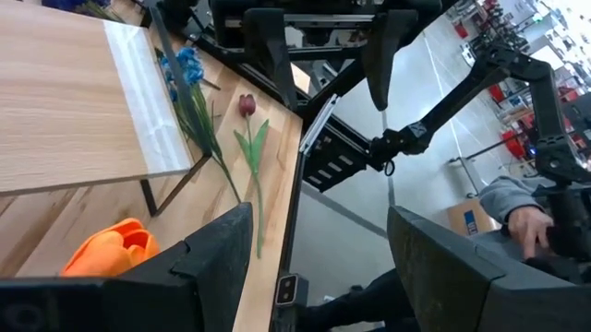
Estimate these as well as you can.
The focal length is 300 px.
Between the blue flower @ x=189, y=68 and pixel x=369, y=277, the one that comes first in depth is the blue flower @ x=189, y=68.
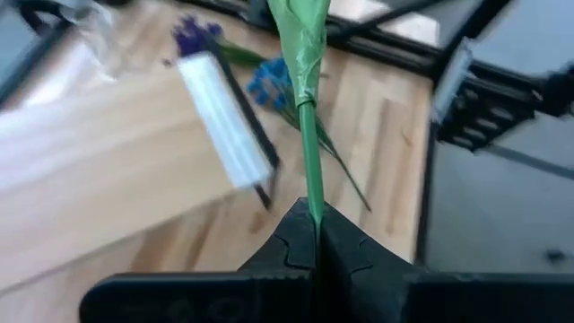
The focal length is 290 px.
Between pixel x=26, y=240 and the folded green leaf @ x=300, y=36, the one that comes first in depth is the folded green leaf @ x=300, y=36.
